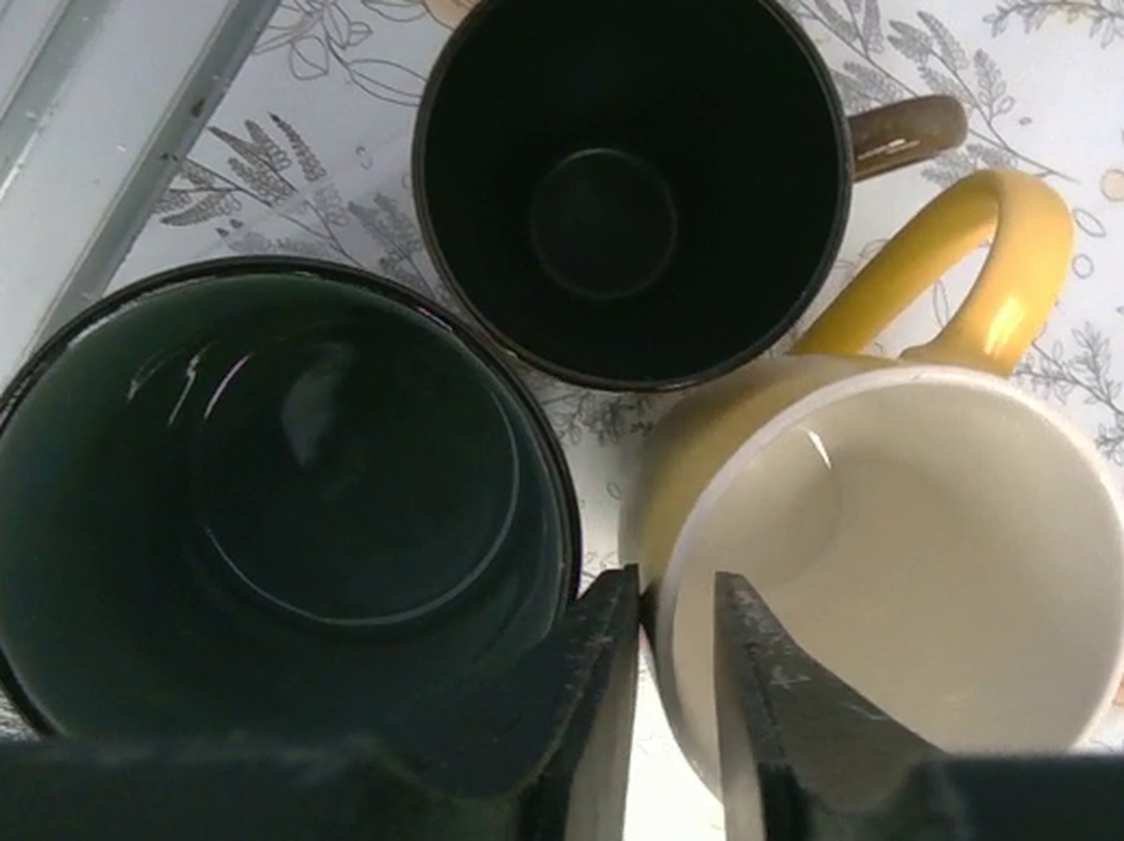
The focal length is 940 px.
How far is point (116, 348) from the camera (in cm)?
13.9
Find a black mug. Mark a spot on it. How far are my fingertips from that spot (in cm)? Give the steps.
Where the fingertips would meet: pixel (673, 593), depth: about 14.9 cm
Black mug: pixel (640, 151), depth: about 21.2 cm
Ahead = object depth - fingertip depth = 21.2 - 14.9 = 6.3 cm
Right of the fingertips: about -0.8 cm
Down from the fingertips: about -9.2 cm
Total distance = sqrt(ahead^2 + right^2 + down^2) = sqrt(6.3^2 + (-0.8)^2 + (-9.2)^2) = 11.2 cm
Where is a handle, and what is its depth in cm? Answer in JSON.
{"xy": [998, 203], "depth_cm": 15.2}
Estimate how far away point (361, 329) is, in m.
0.21
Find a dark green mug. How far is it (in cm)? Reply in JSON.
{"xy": [270, 518], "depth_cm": 21.8}
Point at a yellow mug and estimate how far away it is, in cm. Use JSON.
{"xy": [870, 481], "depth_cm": 19.3}
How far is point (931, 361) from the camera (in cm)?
14.7
